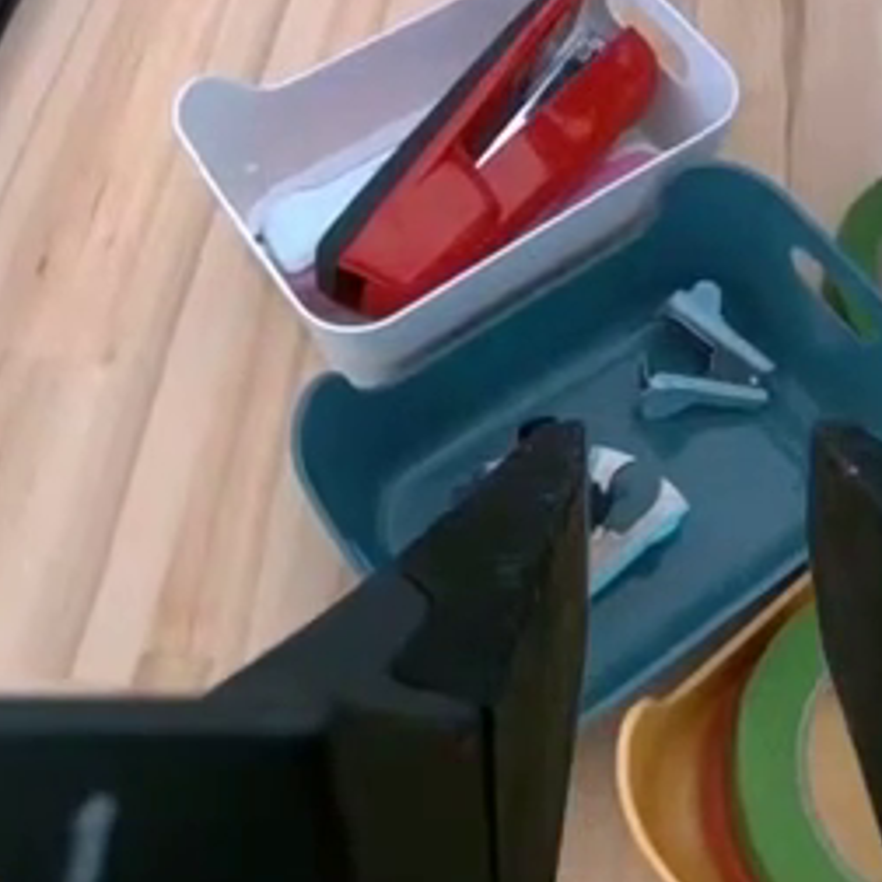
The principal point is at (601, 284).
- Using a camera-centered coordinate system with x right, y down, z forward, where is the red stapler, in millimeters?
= (-34, -59, 451)
